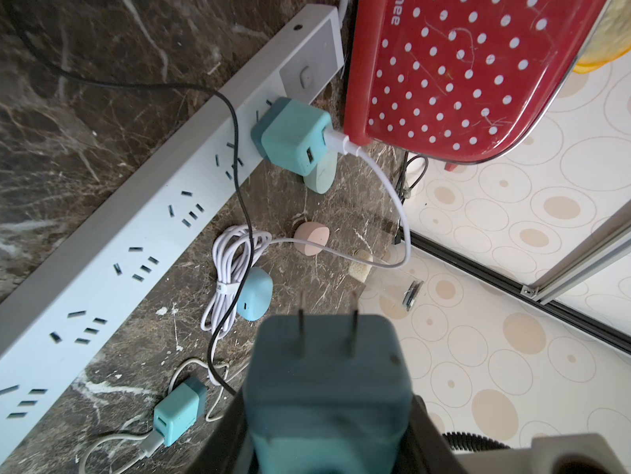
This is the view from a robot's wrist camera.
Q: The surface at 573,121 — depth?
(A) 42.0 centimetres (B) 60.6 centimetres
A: A
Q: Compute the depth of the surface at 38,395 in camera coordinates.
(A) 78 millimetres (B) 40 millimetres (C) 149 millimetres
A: C
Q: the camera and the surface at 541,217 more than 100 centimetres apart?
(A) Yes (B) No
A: B
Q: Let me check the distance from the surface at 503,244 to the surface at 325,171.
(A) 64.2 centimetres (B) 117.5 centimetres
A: A
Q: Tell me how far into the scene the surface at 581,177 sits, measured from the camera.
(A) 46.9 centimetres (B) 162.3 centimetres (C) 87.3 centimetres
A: A
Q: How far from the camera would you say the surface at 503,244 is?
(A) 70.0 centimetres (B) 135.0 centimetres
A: A
